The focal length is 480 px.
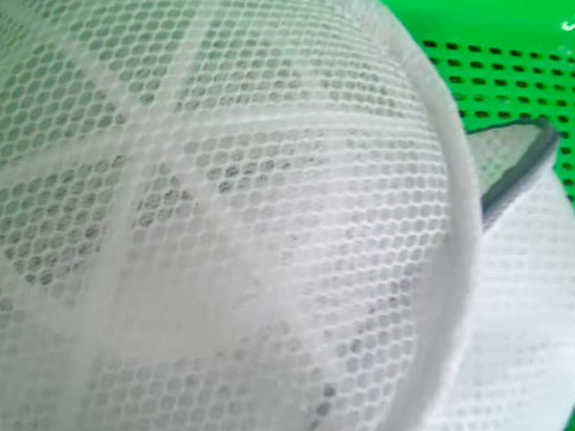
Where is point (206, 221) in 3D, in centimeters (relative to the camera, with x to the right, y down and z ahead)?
(-1.6, 0.1, 9.2)

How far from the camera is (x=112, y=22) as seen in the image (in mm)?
101

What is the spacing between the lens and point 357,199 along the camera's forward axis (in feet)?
0.35

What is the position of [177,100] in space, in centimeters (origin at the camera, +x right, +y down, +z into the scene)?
(-2.3, -2.2, 9.6)

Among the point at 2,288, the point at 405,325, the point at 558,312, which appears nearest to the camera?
the point at 2,288

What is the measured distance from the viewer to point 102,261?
3.45 inches

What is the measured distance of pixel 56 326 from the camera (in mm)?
84

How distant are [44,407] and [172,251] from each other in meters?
0.04

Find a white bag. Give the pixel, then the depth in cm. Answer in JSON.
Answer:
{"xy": [546, 328], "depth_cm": 14.1}

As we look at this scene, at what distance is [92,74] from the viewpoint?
0.311ft

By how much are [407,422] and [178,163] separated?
0.220 ft

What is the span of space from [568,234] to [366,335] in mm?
80

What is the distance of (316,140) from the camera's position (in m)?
0.10

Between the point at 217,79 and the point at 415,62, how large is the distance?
60 millimetres

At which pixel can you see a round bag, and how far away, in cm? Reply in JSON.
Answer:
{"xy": [154, 225], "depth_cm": 9.0}

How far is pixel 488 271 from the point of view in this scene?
0.13 metres

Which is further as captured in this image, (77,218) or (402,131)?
(402,131)

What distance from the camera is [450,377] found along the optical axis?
0.11 meters

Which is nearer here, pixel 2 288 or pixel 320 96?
pixel 2 288
